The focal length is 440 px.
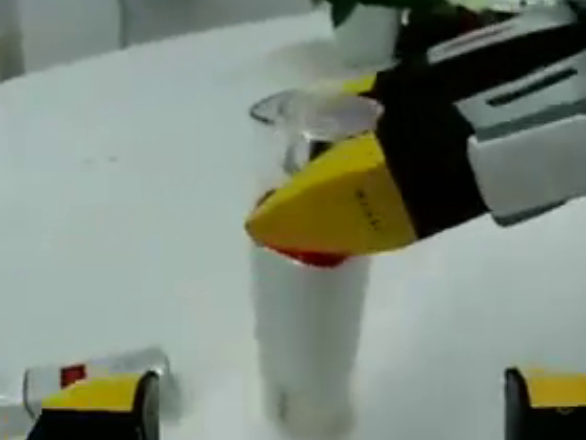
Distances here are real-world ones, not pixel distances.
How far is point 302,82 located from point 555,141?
69.4 cm

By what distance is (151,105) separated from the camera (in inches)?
24.78

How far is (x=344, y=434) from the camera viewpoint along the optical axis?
213mm

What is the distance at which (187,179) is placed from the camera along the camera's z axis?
0.441m

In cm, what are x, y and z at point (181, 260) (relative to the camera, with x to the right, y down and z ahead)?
(-8.6, 3.2, 33.3)

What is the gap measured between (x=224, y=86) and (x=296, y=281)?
615 millimetres

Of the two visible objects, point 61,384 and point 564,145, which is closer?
point 564,145

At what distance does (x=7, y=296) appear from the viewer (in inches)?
11.18

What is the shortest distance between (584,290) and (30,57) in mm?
2708

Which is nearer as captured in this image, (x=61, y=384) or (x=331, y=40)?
(x=61, y=384)

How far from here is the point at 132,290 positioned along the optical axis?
11.90 inches

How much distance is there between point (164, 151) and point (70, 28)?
7.822 feet

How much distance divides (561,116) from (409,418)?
0.188 m

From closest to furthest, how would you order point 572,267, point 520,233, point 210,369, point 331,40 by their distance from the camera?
point 210,369, point 572,267, point 520,233, point 331,40

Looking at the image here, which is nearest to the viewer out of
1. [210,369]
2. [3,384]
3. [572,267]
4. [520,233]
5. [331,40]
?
[3,384]

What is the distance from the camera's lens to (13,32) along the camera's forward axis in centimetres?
201.6

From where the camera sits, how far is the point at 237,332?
0.902 ft

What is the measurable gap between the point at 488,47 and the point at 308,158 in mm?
79

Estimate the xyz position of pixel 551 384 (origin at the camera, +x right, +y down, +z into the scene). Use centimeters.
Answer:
(6.4, 4.3, 9.2)

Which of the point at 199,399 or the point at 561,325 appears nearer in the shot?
the point at 199,399

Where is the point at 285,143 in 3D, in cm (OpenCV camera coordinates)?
(-0.2, -2.2, 12.8)

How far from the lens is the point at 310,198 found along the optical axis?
0.366ft

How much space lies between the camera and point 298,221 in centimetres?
11.6
